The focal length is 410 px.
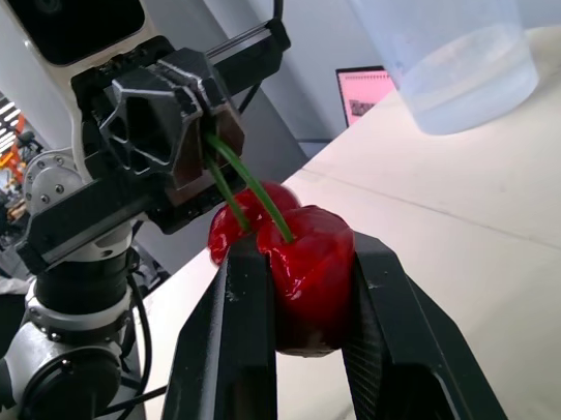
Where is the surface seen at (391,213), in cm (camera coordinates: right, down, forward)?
(13.0, 0.4, 48.1)

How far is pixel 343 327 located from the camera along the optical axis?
0.245 feet

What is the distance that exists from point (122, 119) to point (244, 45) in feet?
0.21

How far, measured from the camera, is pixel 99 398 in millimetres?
278

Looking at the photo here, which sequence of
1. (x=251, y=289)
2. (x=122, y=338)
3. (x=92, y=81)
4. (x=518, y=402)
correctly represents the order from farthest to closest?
(x=122, y=338)
(x=518, y=402)
(x=92, y=81)
(x=251, y=289)

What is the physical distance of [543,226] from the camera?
1.126 ft

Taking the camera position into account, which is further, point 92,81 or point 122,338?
point 122,338

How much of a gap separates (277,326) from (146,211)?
85mm

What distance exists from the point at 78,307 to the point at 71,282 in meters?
0.02

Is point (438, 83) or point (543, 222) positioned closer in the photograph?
point (543, 222)

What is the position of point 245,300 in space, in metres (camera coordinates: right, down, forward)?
(-0.006, 0.014, 0.064)

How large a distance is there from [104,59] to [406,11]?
1.451 ft

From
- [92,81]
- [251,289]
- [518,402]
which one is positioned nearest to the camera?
[251,289]

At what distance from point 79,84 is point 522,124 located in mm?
488

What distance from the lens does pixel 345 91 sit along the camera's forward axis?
3.510 feet

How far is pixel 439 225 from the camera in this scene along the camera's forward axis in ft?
1.37

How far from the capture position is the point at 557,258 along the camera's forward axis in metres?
0.31

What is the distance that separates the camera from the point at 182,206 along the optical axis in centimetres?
14.0

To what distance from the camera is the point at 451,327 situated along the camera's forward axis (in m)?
0.06

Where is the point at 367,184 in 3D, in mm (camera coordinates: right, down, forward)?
(121, -35, 566)

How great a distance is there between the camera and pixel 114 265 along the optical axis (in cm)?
26.2

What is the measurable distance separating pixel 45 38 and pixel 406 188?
443mm

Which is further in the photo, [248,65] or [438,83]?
[438,83]
